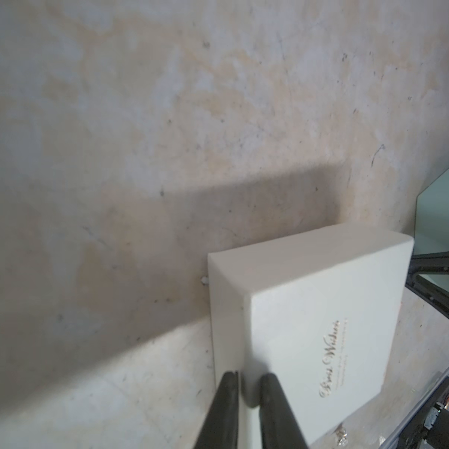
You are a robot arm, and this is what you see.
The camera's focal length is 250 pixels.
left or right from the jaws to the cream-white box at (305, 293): right
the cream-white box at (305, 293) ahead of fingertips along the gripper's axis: 0.3 in
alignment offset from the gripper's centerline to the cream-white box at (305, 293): right: 0.9 in, then up: 1.2 in
